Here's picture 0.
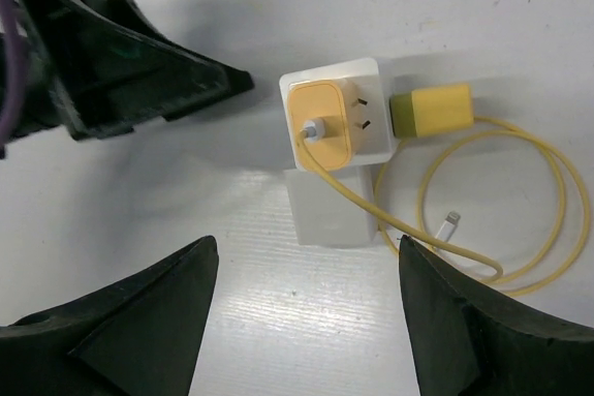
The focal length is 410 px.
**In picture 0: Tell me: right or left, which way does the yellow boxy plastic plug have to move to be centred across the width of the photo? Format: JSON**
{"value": "left"}

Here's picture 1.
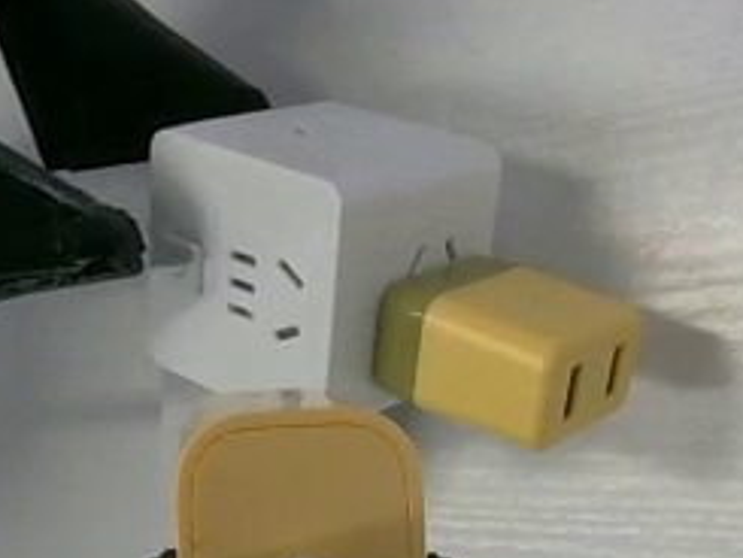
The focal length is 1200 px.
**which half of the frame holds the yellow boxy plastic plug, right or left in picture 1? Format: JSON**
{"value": "right"}

